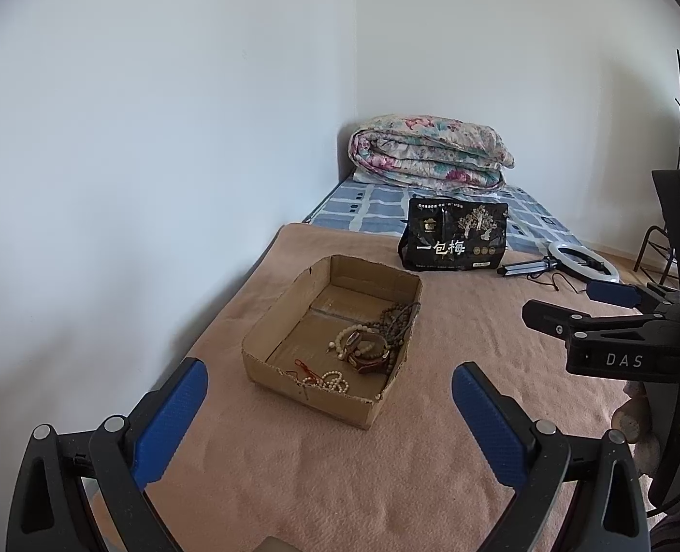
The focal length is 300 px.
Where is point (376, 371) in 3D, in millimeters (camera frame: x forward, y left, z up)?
(364, -47, -121)

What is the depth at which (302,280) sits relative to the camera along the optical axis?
0.452 meters

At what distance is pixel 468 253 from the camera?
590 mm

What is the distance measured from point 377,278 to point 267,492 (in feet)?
1.195

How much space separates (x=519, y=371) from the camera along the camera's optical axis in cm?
35.9

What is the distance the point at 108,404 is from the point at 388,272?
17.81 inches

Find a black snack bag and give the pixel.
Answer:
[454, 241]

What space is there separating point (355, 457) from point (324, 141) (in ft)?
3.237

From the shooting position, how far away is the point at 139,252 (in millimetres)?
298

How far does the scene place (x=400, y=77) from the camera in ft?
4.493

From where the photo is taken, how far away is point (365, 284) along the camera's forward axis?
508 millimetres

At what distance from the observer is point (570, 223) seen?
1.540 meters

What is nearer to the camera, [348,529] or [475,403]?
[475,403]

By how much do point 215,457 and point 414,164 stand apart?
1237 mm

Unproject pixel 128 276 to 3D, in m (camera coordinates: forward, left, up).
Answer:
(0.285, 0.246, 0.000)

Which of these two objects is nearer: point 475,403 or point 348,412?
point 475,403

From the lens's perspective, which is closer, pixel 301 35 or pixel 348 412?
pixel 348 412

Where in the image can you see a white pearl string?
(334, 382)

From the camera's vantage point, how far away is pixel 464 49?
1195mm
